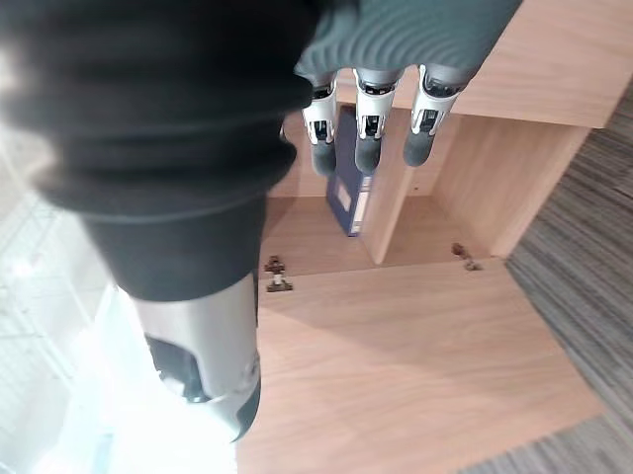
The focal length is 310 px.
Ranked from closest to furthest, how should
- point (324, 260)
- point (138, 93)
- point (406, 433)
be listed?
1. point (138, 93)
2. point (406, 433)
3. point (324, 260)

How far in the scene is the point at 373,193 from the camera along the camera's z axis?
0.625 meters

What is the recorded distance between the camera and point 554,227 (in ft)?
2.308

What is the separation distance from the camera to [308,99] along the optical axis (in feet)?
0.211

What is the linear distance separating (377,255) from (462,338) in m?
0.220

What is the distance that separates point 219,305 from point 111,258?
2.4 centimetres

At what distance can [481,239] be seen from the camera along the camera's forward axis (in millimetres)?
763

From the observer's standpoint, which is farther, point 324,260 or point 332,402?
point 324,260

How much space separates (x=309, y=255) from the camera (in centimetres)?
65.7

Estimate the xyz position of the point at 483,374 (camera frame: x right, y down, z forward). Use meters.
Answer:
(0.314, 0.212, 0.542)

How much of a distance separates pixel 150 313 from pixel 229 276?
20mm

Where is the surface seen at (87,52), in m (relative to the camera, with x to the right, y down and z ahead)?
(-0.029, -0.027, 0.042)

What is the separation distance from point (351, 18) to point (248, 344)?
8.1cm

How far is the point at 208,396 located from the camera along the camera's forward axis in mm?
84

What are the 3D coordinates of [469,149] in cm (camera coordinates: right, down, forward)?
(41.1, -25.1, 76.7)

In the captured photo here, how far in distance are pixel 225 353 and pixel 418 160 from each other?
15.7 cm

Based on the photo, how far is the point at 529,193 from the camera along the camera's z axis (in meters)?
0.650

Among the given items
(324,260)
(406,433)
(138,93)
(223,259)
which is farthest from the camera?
(324,260)

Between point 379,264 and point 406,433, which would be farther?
point 379,264

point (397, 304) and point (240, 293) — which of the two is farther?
point (397, 304)

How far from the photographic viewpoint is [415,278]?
2.135 feet

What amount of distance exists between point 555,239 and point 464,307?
29.3 cm

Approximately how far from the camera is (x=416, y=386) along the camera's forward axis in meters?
0.513
